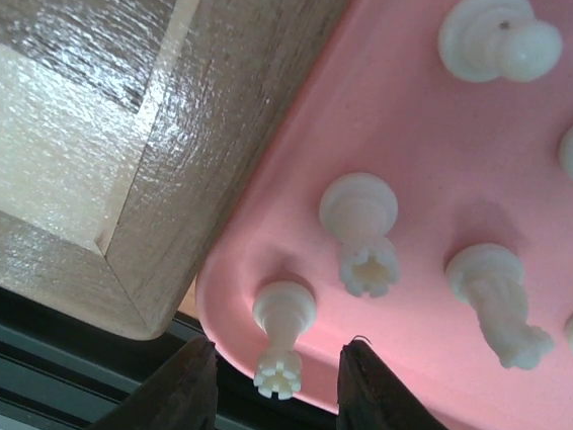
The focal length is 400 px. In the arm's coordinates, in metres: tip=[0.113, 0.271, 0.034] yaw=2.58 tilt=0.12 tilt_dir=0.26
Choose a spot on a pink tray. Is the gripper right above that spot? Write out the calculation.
Pink tray: at (464, 151)
Where the gripper would land: (281, 361)
Gap right in the picture: about 0.038 m
Gap up in the picture: about 0.046 m
Picture right, in the arm's axes = (cos(yaw), sin(yaw)) = (cos(2.58), sin(2.58)) = (-0.846, 0.533)
Picture up, in the arm's axes = (-sin(yaw), cos(yaw)) = (-0.533, -0.846)
Move = gap right * picture right + gap up * picture up = 0.038 * (-0.846, 0.533) + 0.046 * (-0.533, -0.846) = (-0.057, -0.019) m
Goal = tip + move = (0.113, 0.271) + (-0.057, -0.019) = (0.056, 0.252) m
Distance to move = sqrt((-0.057)^2 + (-0.019)^2) = 0.060 m
Lined up (within 0.02 m)? 0.060 >= 0.02, so no
